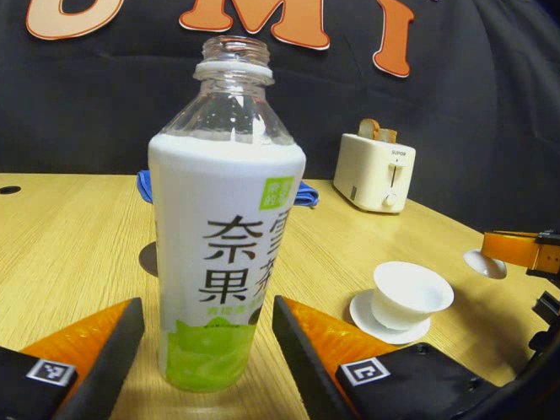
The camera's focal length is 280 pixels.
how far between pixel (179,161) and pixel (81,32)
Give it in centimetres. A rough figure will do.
64 cm
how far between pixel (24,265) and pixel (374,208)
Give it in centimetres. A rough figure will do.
63 cm
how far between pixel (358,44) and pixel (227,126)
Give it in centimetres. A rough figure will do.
68 cm
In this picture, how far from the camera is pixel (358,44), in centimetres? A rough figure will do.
56 cm
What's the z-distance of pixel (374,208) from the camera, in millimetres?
587 mm
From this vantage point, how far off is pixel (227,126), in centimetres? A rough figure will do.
9 cm
